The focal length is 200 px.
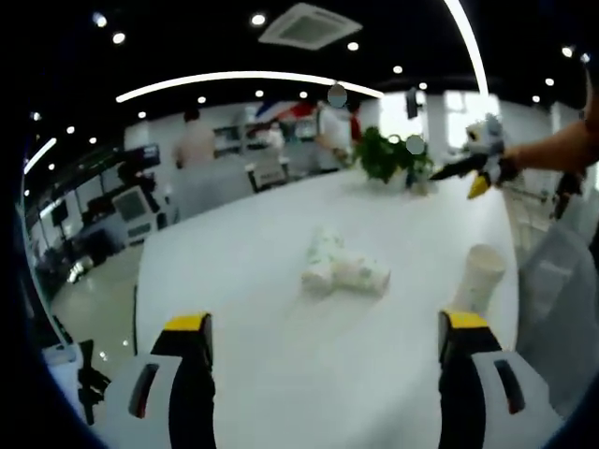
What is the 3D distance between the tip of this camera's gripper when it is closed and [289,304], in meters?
0.230

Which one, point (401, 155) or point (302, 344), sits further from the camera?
point (401, 155)

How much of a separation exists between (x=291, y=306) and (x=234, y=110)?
5.584 metres

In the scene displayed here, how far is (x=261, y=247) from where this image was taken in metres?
0.534

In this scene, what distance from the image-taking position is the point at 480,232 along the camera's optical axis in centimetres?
47.2

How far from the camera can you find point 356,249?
1.575ft

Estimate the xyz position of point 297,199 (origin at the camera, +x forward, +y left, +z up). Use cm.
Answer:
(91.9, 10.8, 14.2)

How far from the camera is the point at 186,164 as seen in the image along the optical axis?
1.715 m

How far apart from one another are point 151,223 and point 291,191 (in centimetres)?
153.0

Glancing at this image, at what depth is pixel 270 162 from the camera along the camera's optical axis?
9.534 feet

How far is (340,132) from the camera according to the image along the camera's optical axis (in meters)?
1.592

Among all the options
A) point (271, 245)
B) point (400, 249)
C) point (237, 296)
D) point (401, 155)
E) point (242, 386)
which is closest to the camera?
point (242, 386)

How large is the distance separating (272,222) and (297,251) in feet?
0.771

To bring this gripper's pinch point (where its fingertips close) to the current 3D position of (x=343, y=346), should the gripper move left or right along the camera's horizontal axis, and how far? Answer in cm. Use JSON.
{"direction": "right", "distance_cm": 3.6}

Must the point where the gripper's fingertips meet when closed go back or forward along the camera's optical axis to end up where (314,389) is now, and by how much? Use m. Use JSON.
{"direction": "forward", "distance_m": 0.064}

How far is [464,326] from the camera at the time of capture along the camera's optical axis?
0.070 meters

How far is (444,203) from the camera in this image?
71.6 centimetres

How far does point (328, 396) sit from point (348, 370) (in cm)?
4.4

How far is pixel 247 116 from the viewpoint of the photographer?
4542 mm

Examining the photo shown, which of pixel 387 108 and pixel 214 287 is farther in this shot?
pixel 387 108

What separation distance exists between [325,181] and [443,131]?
476.9cm

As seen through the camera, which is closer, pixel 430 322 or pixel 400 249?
pixel 430 322

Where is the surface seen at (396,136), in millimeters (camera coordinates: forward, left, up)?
(778, -340, 422)

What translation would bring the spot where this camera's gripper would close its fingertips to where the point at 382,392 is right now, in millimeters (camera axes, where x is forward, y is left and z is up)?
(48, -77, -145)

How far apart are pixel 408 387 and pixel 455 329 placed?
182 millimetres

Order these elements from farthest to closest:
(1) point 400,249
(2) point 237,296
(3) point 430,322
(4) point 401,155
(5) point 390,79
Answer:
1. (5) point 390,79
2. (4) point 401,155
3. (1) point 400,249
4. (2) point 237,296
5. (3) point 430,322

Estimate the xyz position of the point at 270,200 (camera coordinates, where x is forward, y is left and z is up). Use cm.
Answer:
(95.1, 24.2, 14.5)
